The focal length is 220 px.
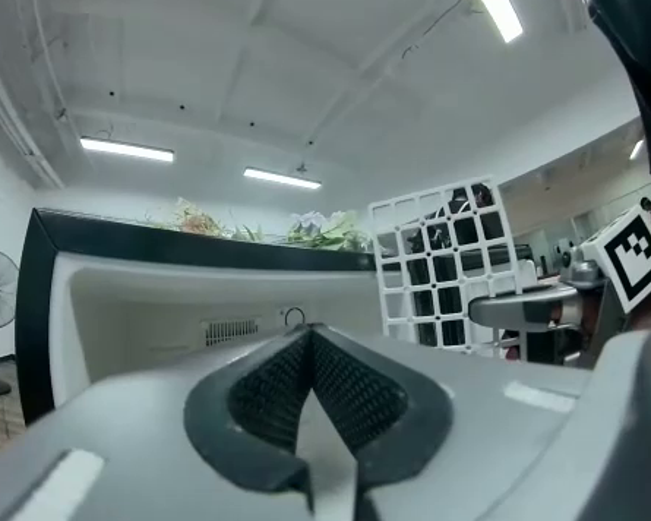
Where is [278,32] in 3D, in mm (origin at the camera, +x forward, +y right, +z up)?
(1695, -530, 2597)

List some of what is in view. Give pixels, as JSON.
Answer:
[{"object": "shelf", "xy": [443, 267]}]

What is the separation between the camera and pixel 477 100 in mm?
2555

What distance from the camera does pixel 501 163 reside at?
3158 millimetres

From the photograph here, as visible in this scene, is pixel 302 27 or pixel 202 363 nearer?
pixel 202 363

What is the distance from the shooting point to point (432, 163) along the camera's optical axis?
3861 mm

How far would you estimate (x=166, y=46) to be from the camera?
1488mm

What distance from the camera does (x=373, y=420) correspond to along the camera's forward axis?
0.077 meters

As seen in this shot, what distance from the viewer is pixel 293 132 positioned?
345.1 centimetres

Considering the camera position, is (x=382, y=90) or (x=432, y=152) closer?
(x=382, y=90)

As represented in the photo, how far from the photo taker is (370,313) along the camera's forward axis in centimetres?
38.6

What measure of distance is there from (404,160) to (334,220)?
4.552 m

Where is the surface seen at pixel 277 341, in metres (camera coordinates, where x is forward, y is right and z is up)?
(0.097, -0.021, -0.037)

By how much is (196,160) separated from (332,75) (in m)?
2.961

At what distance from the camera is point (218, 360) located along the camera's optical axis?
0.078 m

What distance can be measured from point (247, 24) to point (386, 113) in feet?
8.224

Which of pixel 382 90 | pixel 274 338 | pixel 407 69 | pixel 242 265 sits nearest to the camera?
pixel 274 338

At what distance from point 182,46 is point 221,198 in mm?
2851
